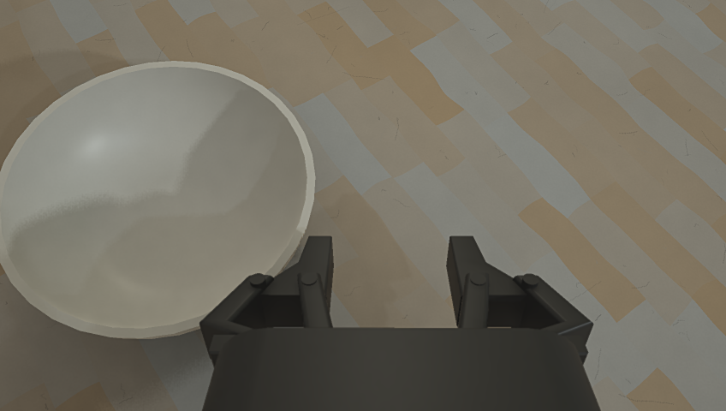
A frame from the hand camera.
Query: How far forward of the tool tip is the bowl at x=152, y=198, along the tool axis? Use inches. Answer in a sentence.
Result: Along the gripper's pointing direction, the bowl lies ahead of the fingertips by 1.6 inches.
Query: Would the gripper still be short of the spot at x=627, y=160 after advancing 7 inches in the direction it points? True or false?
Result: false
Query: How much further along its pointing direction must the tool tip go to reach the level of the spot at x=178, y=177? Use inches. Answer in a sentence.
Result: The remaining forward travel before the fingers are even with the spot at x=178, y=177 is 2.0 inches.
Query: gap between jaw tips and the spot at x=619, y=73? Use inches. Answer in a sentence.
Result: The gap from the gripper tips to the spot at x=619, y=73 is around 7.0 inches.
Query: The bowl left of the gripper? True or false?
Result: true
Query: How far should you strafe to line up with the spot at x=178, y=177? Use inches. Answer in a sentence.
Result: The horizontal offset in the image from the tool tip to the spot at x=178, y=177 is 3.5 inches left.
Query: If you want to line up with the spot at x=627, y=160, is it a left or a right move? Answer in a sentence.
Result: Compared with the jaws, the spot at x=627, y=160 is off to the right.
